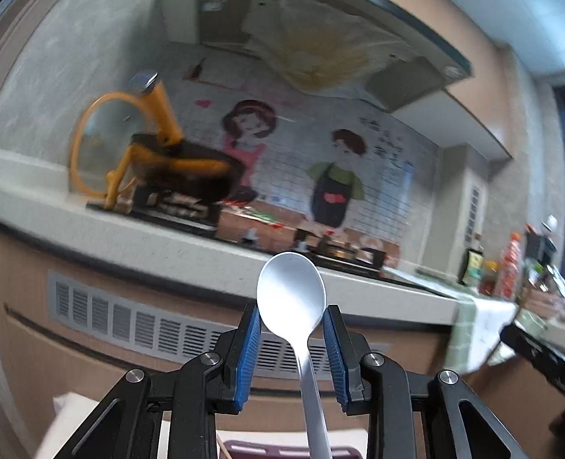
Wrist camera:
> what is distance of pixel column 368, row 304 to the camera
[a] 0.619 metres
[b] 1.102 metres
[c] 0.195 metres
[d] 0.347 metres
[d] 0.347 metres
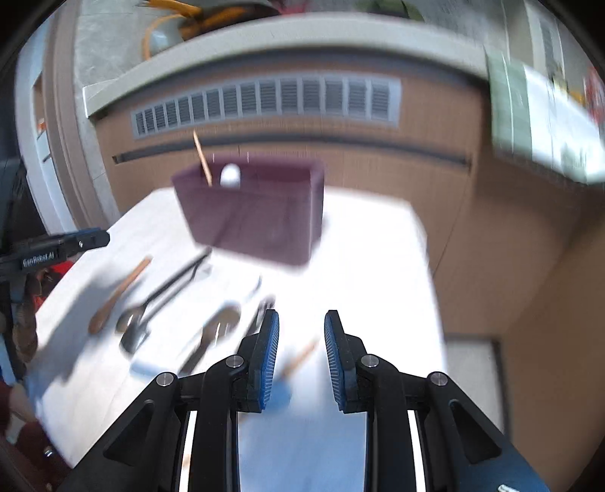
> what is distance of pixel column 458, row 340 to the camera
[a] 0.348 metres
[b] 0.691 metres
[b] 0.691 metres
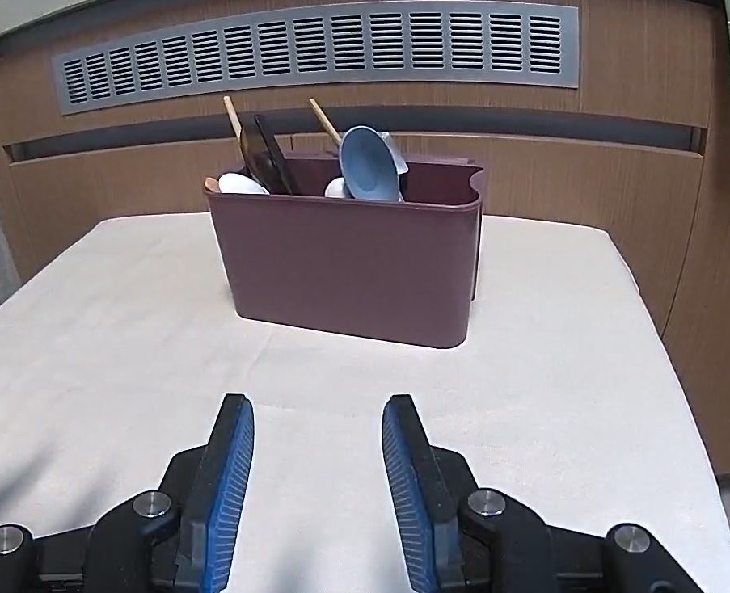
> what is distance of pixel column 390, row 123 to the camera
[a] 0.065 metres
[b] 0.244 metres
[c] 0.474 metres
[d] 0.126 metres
[c] 0.474 metres
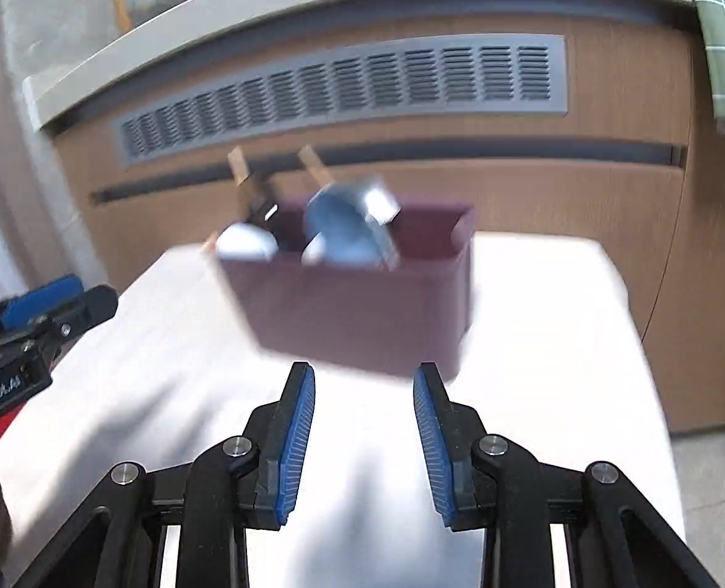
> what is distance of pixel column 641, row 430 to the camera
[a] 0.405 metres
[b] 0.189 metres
[b] 0.189 metres
